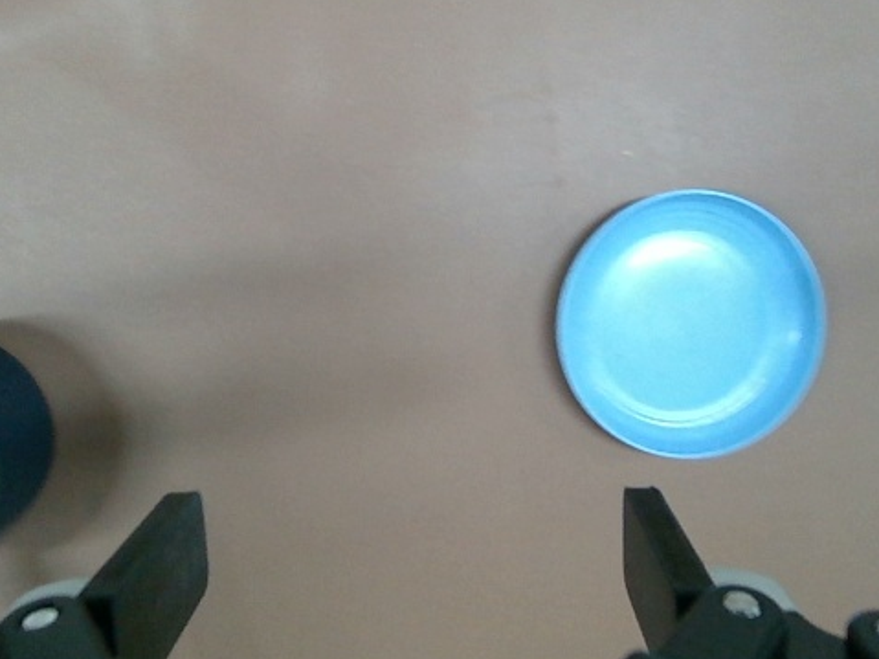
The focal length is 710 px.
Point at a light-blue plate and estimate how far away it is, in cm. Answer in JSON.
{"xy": [690, 325], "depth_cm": 53.4}
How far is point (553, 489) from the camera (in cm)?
53.8
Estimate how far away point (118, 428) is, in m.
0.522
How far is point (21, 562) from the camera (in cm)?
52.3
